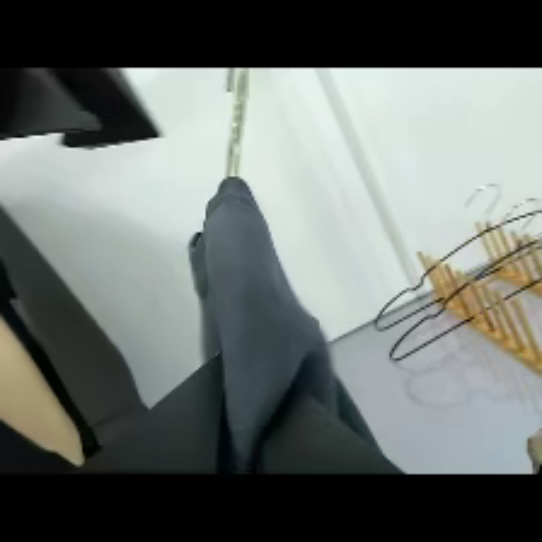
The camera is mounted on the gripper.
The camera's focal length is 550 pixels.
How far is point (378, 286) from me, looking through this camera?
119 centimetres
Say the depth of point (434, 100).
110 centimetres
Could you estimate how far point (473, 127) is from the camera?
111 centimetres
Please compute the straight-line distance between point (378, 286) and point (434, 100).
39 centimetres
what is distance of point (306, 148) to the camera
113 centimetres
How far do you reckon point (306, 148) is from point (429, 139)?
25 centimetres
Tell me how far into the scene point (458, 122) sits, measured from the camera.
111 centimetres
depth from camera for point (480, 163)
112 centimetres
